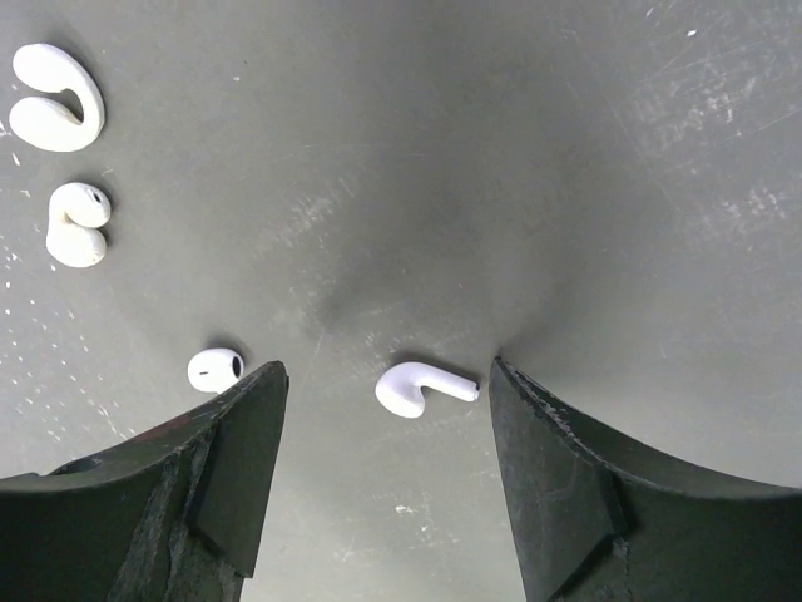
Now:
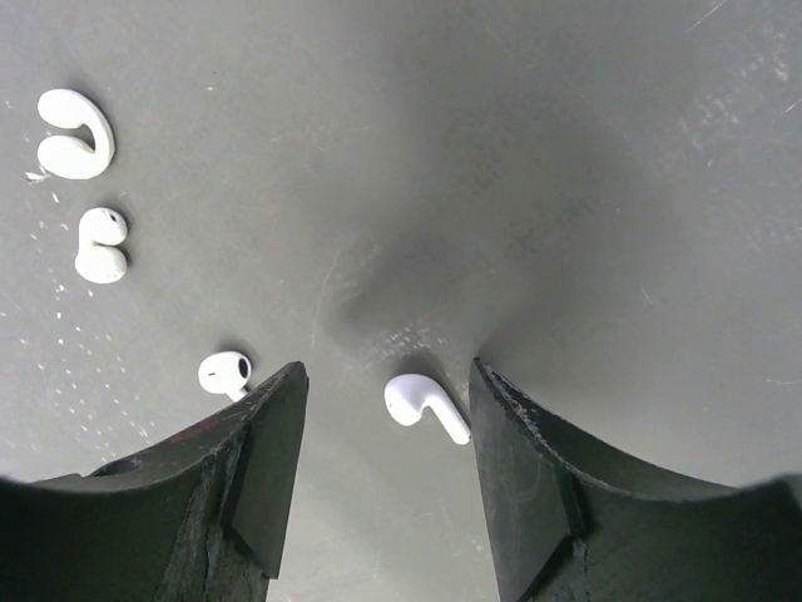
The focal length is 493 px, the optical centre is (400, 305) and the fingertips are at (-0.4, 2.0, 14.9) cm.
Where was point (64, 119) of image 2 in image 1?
[46, 83]
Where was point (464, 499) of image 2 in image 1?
[448, 491]
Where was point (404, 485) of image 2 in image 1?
[387, 471]
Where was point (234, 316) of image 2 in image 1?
[230, 312]
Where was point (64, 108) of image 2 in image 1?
[48, 70]
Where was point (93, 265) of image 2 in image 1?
[67, 246]
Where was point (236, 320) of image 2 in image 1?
[231, 316]
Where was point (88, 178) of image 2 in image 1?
[70, 151]
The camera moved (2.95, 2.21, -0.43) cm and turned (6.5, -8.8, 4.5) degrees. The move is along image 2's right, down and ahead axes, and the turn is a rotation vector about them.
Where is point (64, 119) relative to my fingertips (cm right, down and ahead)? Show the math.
Same point in image 1: (46, 83)
Lens distortion: small
Without the rotation = (46, 83) rotated by (-6.5, 8.8, -4.5) degrees = (149, 185)
Shift in x = 149 - 64 = 85 px
Pixels from centre = 149 - 400 = -251 px
Depth = (focal length * move right - pixels from centre * move ahead) / shift = (493 * 2.95 - (-251) * (-0.43)) / 85 = (1454.35 - 107.93) / 85 = 1346.42 / 85 = 15.8 cm
Right of the camera ≈ -11.0 cm
Down from the camera ≈ -6.0 cm
From the fingertips = (right, down, depth) - fingertips = (-11.0, -6.0, 15.8) - (-0.4, 2.0, 14.9) = (-10.6, -8.0, 0.9) cm
Is that point where the fingertips would close? no
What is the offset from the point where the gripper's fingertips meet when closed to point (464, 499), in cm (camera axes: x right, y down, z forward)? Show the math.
Same point in image 1: (448, 491)
Lens distortion: small
Without the rotation = (448, 491) rotated by (-6.5, 8.8, -4.5) degrees = (549, 557)
Shift in x = 549 - 464 = 85 px
Pixels from centre = 549 - 400 = 149 px
Depth = (focal length * move right - pixels from centre * move ahead) / shift = (493 * 2.95 - 149 * (-0.43)) / 85 = (1454.35 - (-64.07)) / 85 = 1518.42 / 85 = 17.9 cm
Right of the camera = (x - centre x) * depth / focal length = (464 - 400) * 17.9 / 493 = 2.3 cm
Down from the camera = (y - centre y) * depth / focal length = (499 - 305) * 17.9 / 493 = 7.0 cm
From the fingertips = (right, down, depth) - fingertips = (2.3, 7.0, 17.9) - (-0.4, 2.0, 14.9) = (2.7, 5.0, 3.0) cm
Is that point where the fingertips would close? no
